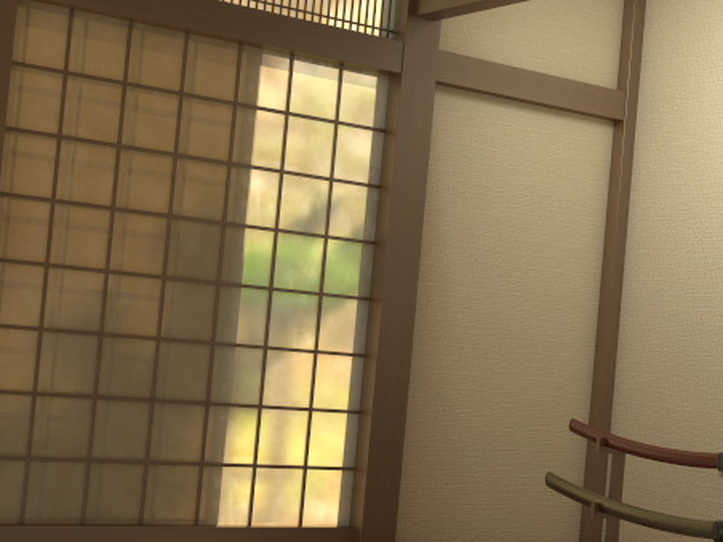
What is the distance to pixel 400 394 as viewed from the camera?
20.6 ft

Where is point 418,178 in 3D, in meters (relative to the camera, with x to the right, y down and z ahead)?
(0.25, -0.41, 6.31)

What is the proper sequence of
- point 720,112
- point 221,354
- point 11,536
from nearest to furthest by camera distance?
point 11,536
point 221,354
point 720,112

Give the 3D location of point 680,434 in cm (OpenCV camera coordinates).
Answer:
(146, 75, 665)

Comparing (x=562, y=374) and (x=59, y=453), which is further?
(x=562, y=374)

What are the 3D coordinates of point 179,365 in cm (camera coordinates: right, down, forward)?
(-74, 38, 575)

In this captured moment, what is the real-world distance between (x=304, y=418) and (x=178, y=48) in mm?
1659

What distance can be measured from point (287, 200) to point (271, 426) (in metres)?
0.96

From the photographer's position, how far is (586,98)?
6.89 m

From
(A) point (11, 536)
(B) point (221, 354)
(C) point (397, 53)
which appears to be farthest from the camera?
(C) point (397, 53)

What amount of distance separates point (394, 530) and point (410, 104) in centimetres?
188

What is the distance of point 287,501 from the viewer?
19.9 ft

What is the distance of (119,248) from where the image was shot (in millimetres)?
5581

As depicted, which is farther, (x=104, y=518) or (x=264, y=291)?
(x=264, y=291)

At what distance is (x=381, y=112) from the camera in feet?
20.7

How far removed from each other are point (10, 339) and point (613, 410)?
122 inches

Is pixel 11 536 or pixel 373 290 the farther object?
pixel 373 290

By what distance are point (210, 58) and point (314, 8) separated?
22.2 inches

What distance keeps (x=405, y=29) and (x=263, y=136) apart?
33.1 inches

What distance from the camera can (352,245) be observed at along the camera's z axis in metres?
6.23

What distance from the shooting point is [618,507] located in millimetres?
5798

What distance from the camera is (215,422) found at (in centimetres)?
585

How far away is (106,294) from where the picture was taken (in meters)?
5.55
